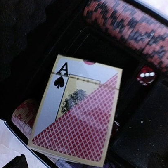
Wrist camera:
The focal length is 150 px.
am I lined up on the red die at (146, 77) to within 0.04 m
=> no
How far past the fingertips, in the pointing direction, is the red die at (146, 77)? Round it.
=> 0.06 m
